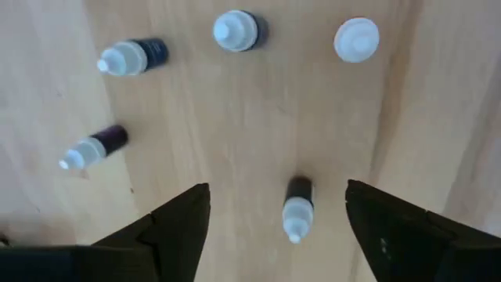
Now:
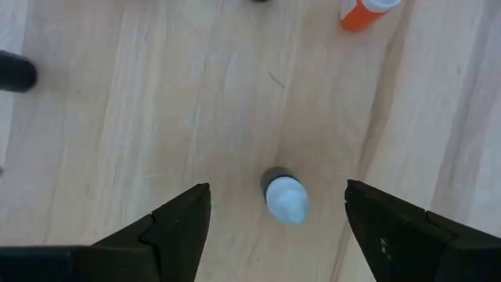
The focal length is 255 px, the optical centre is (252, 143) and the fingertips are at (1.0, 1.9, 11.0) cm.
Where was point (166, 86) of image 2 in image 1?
[204, 127]
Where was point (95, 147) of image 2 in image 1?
[173, 171]
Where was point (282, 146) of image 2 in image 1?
[299, 160]
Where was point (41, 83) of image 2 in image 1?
[131, 138]
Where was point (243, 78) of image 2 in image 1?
[256, 112]
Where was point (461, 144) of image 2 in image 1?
[484, 147]
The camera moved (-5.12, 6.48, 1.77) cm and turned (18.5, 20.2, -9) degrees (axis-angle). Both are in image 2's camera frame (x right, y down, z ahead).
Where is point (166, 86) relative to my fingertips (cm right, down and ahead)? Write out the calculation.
Same point in image 1: (204, 127)
Lens distortion: small
With the camera's turn undone = (204, 127) rotated by (-18.5, -20.2, 9) degrees = (93, 198)
Parallax in y = 198 - 86 = 112 px
Pixels from centre = 198 - 143 = 55 px
Depth = (focal length * move down - pixels from centre * move ahead) / parallax = (255 * 6.48 - 55 * 1.77) / 112 = (1652.4 - 97.35) / 112 = 1555.05 / 112 = 13.9 cm
Right of the camera = (x - centre x) * depth / focal length = (166 - 252) * 13.9 / 255 = -4.7 cm
Down from the camera = (y - centre y) * depth / focal length = (86 - 143) * 13.9 / 255 = -3.1 cm
Offset = (right, down, depth) - fingertips = (-4.7, -3.1, 13.9) - (1.0, 1.9, 11.0) = (-5.7, -5.0, 2.9) cm
Between the fingers? no
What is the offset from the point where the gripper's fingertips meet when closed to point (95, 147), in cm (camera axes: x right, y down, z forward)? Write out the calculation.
Same point in image 1: (173, 171)
Lens distortion: small
With the camera's turn undone = (173, 171) rotated by (-18.5, -20.2, 9) degrees = (29, 252)
Parallax in y = 252 - 147 = 105 px
Pixels from centre = 252 - 143 = 109 px
Depth = (focal length * move down - pixels from centre * move ahead) / parallax = (255 * 6.48 - 109 * 1.77) / 105 = (1652.4 - 192.93) / 105 = 1459.47 / 105 = 13.9 cm
Right of the camera = (x - centre x) * depth / focal length = (95 - 252) * 13.9 / 255 = -8.6 cm
Down from the camera = (y - centre y) * depth / focal length = (147 - 143) * 13.9 / 255 = 0.2 cm
Offset = (right, down, depth) - fingertips = (-8.6, 0.2, 13.9) - (1.0, 1.9, 11.0) = (-9.6, -1.7, 2.9) cm
Between the fingers? no
